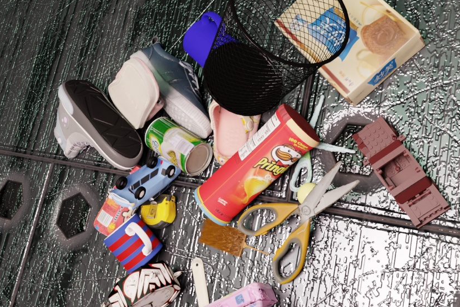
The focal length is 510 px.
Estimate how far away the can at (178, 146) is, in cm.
93.6
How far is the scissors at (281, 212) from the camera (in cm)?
78.7
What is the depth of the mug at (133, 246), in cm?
88.7
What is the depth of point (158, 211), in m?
0.919
